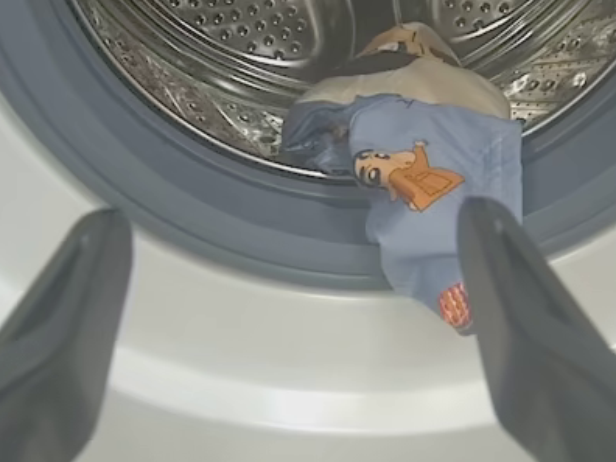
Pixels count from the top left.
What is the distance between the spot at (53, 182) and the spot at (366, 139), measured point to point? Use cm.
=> 14.6cm
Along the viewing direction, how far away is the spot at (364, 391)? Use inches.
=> 16.0in
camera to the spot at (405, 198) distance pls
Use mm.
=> 336mm
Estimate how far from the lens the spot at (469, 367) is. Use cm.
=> 40.6cm
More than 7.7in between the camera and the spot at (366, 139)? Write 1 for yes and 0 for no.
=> 1
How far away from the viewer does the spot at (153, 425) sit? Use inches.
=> 15.7in
